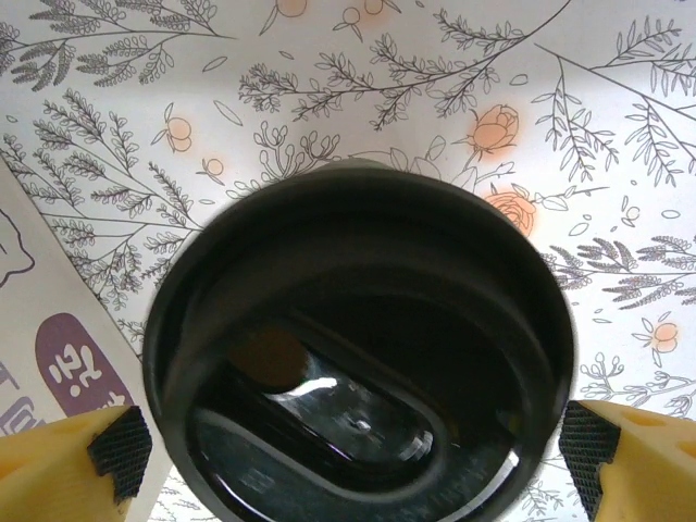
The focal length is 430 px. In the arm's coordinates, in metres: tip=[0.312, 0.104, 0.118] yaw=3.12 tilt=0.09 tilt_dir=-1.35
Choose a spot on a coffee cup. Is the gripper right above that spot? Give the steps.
Coffee cup: at (359, 349)
Going straight down, the gripper lands at: (356, 404)
Gap right in the picture ≈ 0.001 m
Gap up in the picture ≈ 0.016 m
Picture right, in the arm's axes = (cos(yaw), sin(yaw)) = (cos(3.12), sin(3.12)) = (-1.000, 0.022)
Picture up, in the arm's axes = (-sin(yaw), cos(yaw)) = (-0.022, -1.000)
Move = gap right * picture right + gap up * picture up = 0.001 * (-1.000, 0.022) + 0.016 * (-0.022, -1.000) = (-0.001, -0.016) m
Target = tip + move = (0.312, 0.104) + (-0.001, -0.016) = (0.311, 0.088) m
Length of the move = sqrt((-0.001)^2 + (-0.016)^2) = 0.016 m
Lined up (within 0.02 m)? 0.016 < 0.02, so yes
